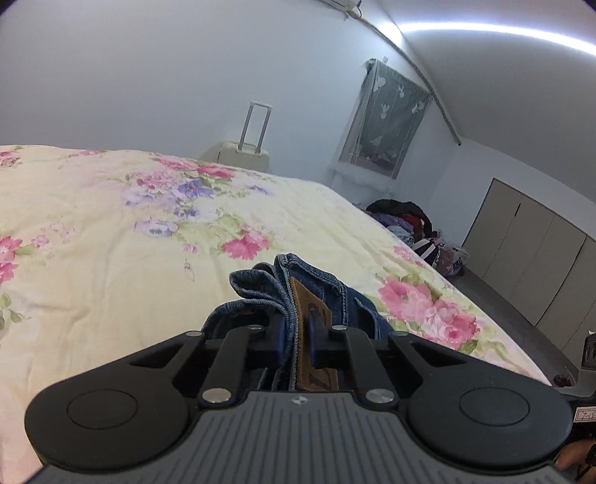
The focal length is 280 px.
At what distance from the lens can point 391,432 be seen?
47 mm

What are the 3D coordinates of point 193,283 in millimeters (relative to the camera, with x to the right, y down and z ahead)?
(-144, 48, 357)

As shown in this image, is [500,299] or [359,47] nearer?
[359,47]

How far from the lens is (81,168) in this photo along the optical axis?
0.532 metres

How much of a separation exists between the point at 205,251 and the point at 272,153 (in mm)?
1776

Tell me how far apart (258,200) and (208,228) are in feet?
0.785

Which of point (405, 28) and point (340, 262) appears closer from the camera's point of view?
point (340, 262)

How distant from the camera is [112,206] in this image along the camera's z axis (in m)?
0.441

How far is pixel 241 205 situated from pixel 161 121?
4.684ft

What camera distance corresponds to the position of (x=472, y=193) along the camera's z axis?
8.573ft

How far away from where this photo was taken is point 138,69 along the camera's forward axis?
129.7 cm

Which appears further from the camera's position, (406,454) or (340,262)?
(340,262)

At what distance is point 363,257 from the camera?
59.5 centimetres

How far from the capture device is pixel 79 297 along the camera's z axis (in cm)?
24.9

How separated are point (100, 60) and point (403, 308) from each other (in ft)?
6.879

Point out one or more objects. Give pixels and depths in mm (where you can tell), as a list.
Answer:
- floor [497, 298]: 2267 mm
- curtained window [387, 114]
- pale yellow floral bedspread [111, 231]: 382 mm
- cream suitcase [241, 156]: 1789 mm

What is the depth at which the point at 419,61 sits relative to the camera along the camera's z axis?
2.084 m

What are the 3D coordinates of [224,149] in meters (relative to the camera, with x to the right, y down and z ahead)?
(-0.510, -0.671, 1.758)
